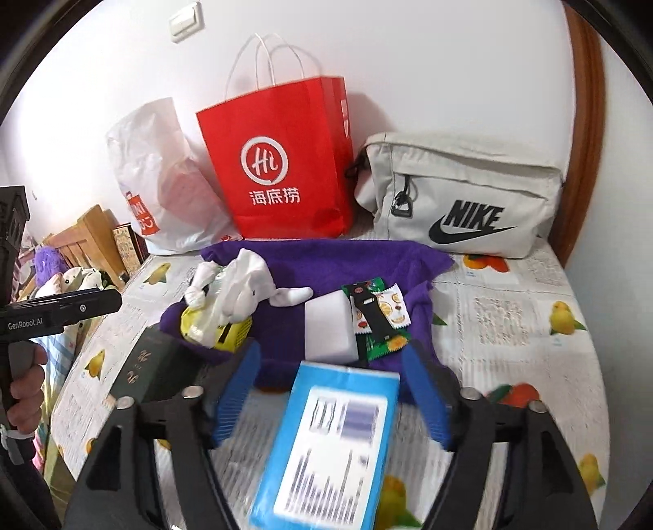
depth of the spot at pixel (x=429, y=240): 14in
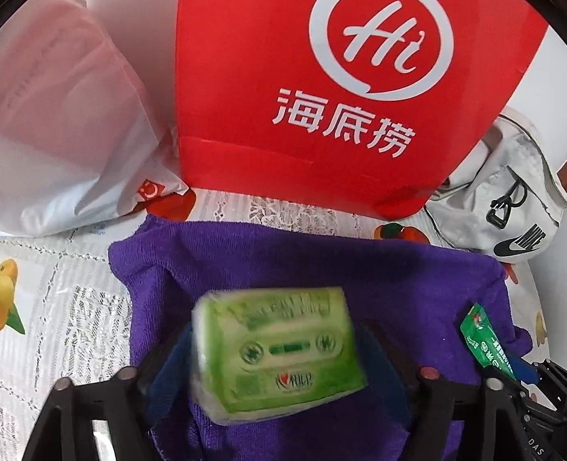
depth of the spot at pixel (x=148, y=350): 4in
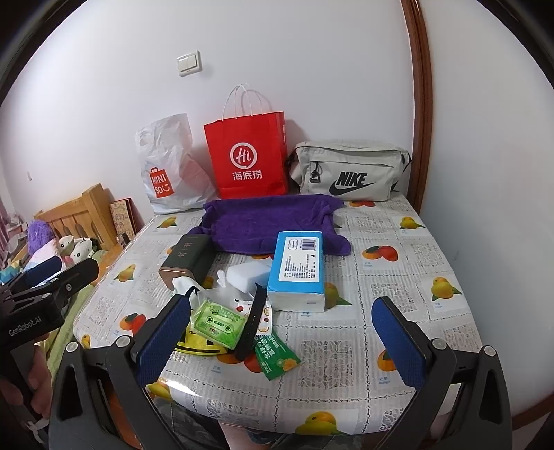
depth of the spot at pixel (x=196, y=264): 15in
